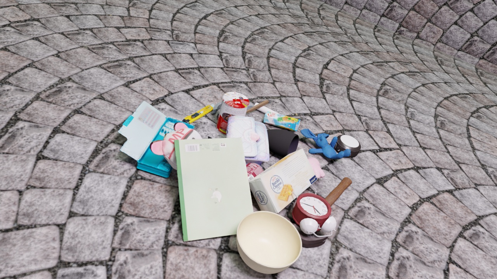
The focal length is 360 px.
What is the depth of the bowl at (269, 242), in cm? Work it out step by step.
Edge pixels: (236, 242), (302, 242)
Physical size ≈ 14.9 cm
Size in pixels = 302 − 236 = 66 px
Depth = focal length × physical size / size in pixels = 360 × 14.9 / 66 = 81.3 cm
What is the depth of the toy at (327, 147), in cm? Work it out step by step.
Edge pixels: (300, 130), (350, 154)
Physical size ≈ 18.5 cm
Size in pixels = √((350 − 300)² + (154 − 130)²) = 55 px
Depth = focal length × physical size / size in pixels = 360 × 18.5 / 55 = 121.1 cm
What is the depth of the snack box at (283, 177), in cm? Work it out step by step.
Edge pixels: (255, 200), (311, 164)
Physical size ≈ 18.2 cm
Size in pixels = √((311 − 255)² + (200 − 164)²) = 67 px
Depth = focal length × physical size / size in pixels = 360 × 18.2 / 67 = 97.8 cm
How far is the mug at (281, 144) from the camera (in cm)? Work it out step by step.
Edge pixels: (268, 142), (298, 142)
Physical size ≈ 9.6 cm
Size in pixels = 298 − 268 = 30 px
Depth = focal length × physical size / size in pixels = 360 × 9.6 / 30 = 115.2 cm
